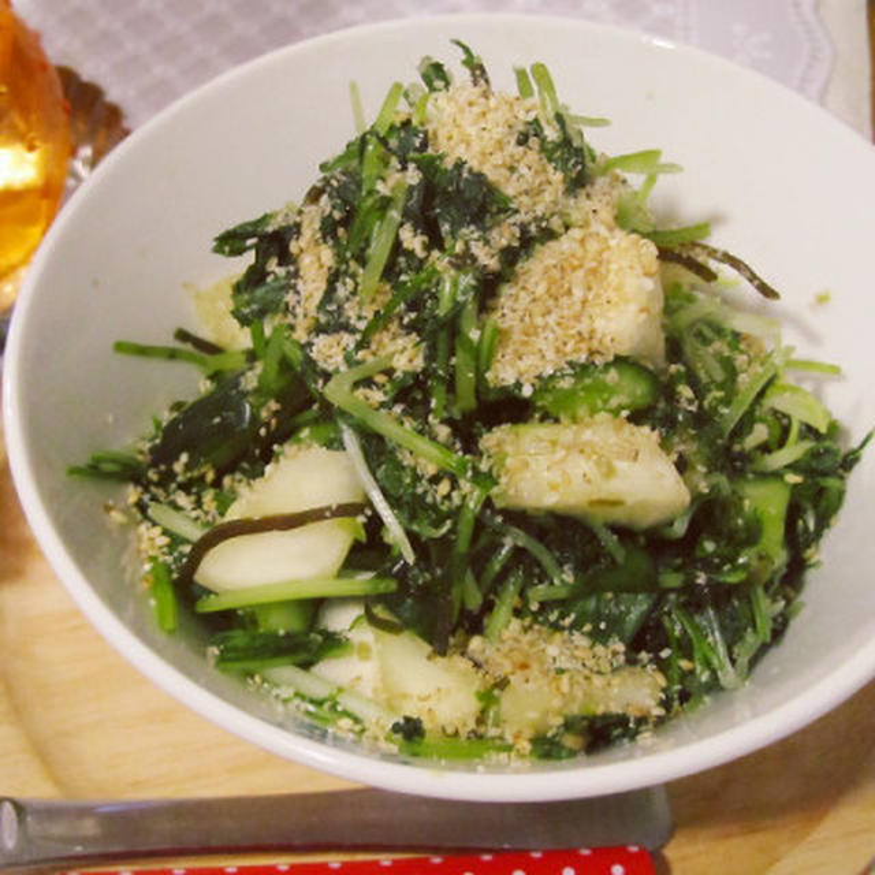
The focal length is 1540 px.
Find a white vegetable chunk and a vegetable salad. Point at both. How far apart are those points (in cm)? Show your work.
White vegetable chunk: pixel (585, 472), depth ≈ 28.7 cm
Vegetable salad: pixel (483, 442), depth ≈ 29.9 cm
Offset in the image plane ≈ 2.0 cm
Depth offset = 29.9 − 28.7 = 1.2 cm
Straight-line distance = √(offset in the image plane² + depth offset²) = √(2.0² + 1.2²) = 2.3 cm
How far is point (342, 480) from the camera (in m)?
0.305
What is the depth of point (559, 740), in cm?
28.9
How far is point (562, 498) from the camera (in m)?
0.289
